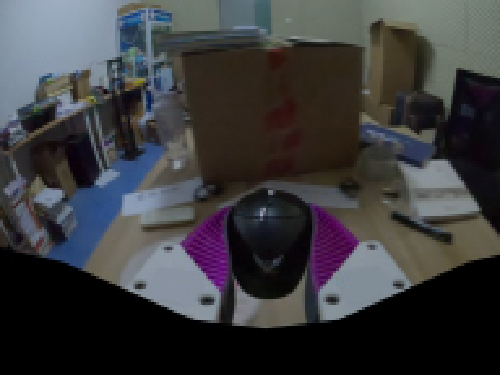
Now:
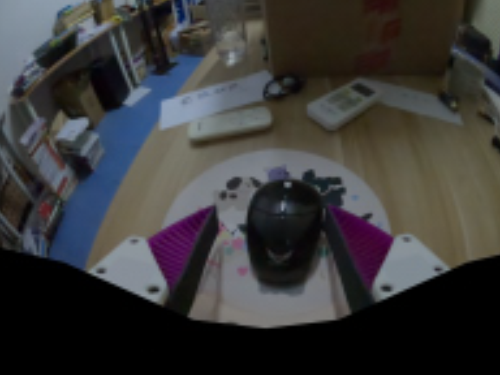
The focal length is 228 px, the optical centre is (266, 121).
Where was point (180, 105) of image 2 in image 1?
[137, 200]
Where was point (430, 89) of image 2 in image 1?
[333, 182]
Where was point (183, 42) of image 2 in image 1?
[151, 131]
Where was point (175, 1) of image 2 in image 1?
[145, 87]
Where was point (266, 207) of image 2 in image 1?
moved
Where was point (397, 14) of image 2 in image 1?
[296, 126]
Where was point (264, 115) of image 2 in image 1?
[190, 212]
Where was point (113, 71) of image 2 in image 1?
[86, 151]
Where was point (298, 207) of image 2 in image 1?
moved
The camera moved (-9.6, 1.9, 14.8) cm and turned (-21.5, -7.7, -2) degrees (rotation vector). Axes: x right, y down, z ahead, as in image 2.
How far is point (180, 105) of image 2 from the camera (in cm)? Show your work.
Match in image 1: (137, 200)
Lens distortion: too large to triangulate
Depth by eye ~ 39.6 cm
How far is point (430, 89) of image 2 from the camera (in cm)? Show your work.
Match in image 1: (333, 182)
Lens distortion: too large to triangulate
Depth by eye ~ 36.4 cm
